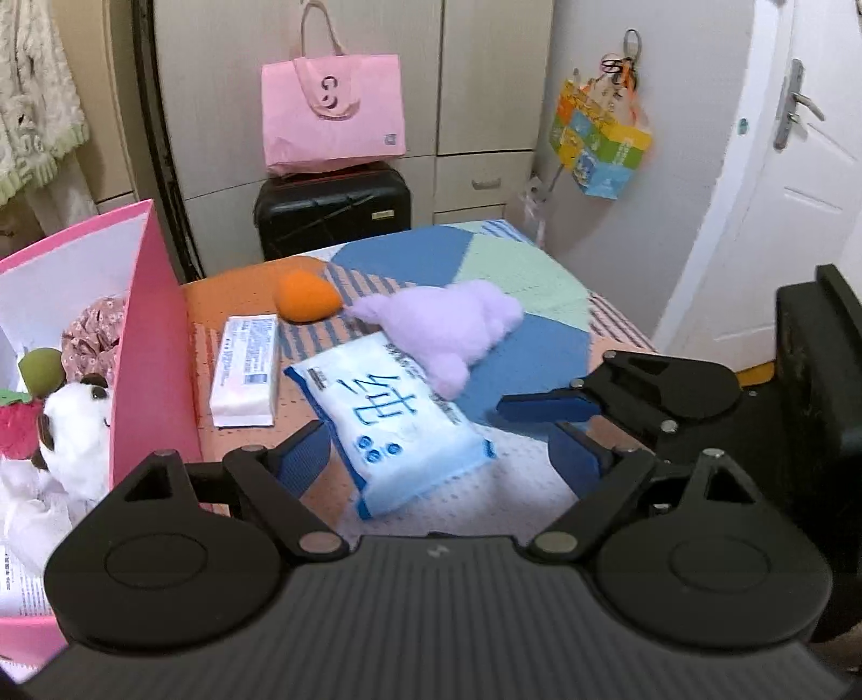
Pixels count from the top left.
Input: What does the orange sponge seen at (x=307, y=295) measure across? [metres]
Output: I'd put it at 0.047 m.
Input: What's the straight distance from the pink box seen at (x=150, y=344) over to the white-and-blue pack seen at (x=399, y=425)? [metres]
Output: I'd say 0.144 m.
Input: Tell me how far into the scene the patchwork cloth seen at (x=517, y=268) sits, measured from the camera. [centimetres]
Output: It's about 37.6 cm away.
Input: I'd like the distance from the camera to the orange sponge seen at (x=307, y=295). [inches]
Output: 11.4 in, roughly.
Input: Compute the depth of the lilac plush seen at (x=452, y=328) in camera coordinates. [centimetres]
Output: About 25.5 cm from the camera.
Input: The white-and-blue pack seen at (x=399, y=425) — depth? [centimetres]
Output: Maybe 21.8 cm.
